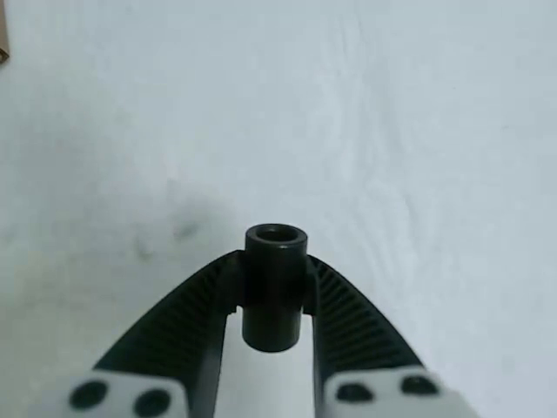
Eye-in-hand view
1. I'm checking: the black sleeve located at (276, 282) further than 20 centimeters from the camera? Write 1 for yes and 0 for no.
0
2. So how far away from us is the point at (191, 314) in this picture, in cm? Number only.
10.0
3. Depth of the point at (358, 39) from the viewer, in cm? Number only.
18.9
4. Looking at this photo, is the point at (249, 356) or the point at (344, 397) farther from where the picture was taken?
point at (249, 356)
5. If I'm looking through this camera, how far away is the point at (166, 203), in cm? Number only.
18.3
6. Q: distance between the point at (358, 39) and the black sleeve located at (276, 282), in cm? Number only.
12.9
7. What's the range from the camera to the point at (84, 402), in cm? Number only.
7.0
